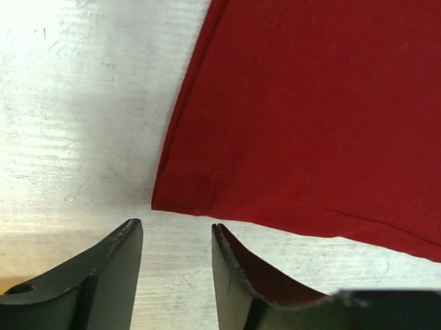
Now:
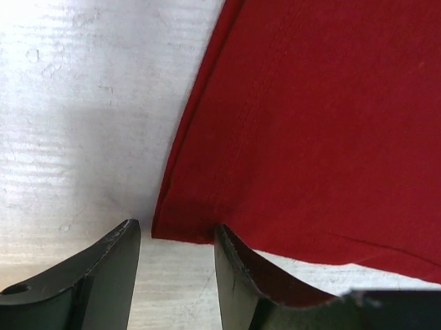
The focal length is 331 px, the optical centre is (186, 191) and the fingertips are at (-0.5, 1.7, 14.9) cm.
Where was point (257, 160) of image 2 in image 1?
[250, 135]
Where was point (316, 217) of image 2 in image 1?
[307, 191]
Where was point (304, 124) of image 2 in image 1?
[294, 100]
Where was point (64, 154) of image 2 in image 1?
[69, 127]
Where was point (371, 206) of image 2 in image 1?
[359, 181]
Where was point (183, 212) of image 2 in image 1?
[180, 184]
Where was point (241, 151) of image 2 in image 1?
[235, 126]
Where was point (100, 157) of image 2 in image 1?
[103, 131]
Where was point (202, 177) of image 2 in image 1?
[198, 151]
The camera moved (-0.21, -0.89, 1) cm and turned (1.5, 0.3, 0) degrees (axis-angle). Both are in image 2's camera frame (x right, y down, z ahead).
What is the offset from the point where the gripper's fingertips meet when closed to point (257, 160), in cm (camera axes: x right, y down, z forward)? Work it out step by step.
In image 1: (250, 135)
Lens distortion: small
With the camera's turn undone = (250, 135) rotated by (-1.5, -0.3, 0) degrees = (248, 144)
Shift in y = 144 - 160 = -16 px
Pixels from centre = 144 - 191 = -47 px
Depth = (focal length * move down - pixels from centre * move ahead) / shift = (331 * (-0.89) - (-47) * 1) / (-16) = (-294.59 - (-47)) / (-16) = -247.59 / (-16) = 15.5 cm
Right of the camera = (x - centre x) * depth / focal length = (257 - 186) * 15.5 / 331 = 3.3 cm
Down from the camera = (y - centre y) * depth / focal length = (160 - 191) * 15.5 / 331 = -1.5 cm
Offset = (right, down, depth) - fingertips = (3.3, -1.5, 15.5) - (-0.5, 1.7, 14.9) = (3.8, -3.2, 0.6) cm
If I closed now, would that point be between the fingertips? no
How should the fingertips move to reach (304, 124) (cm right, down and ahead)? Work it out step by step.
In image 1: (294, 100)
Lens distortion: small
With the camera's turn undone = (294, 100) rotated by (-1.5, -0.3, 0) degrees = (291, 109)
Shift in y = 109 - 124 = -15 px
Pixels from centre = 109 - 191 = -82 px
Depth = (focal length * move down - pixels from centre * move ahead) / shift = (331 * (-0.89) - (-82) * 1) / (-15) = (-294.59 - (-82)) / (-15) = -212.59 / (-15) = 14.2 cm
Right of the camera = (x - centre x) * depth / focal length = (304 - 186) * 14.2 / 331 = 5.1 cm
Down from the camera = (y - centre y) * depth / focal length = (124 - 191) * 14.2 / 331 = -2.9 cm
Offset = (right, down, depth) - fingertips = (5.1, -2.9, 14.2) - (-0.5, 1.7, 14.9) = (5.6, -4.6, -0.7) cm
If I closed now, would that point be between the fingertips? no
